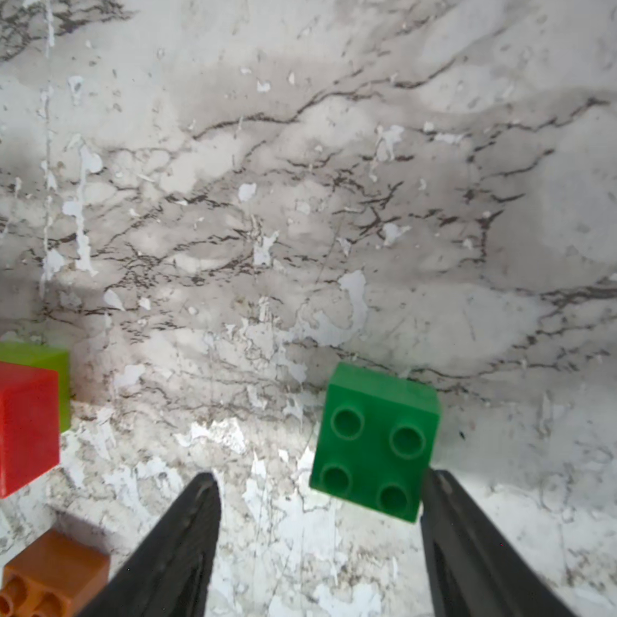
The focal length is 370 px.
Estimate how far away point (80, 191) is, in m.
0.137
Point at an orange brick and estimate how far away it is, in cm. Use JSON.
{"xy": [56, 574], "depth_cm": 13.9}
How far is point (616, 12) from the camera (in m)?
0.097
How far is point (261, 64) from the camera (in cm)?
11.8
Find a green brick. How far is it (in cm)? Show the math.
Pixel: (380, 422)
Edge pixels: (321, 428), (430, 454)
Span in the image = √((430 − 321)² + (454 − 428)²) = 112 px
Physical span ≈ 2.8 cm
Depth = focal length × physical span ÷ span in the image = 370 × 2.8 ÷ 112 = 9.2 cm
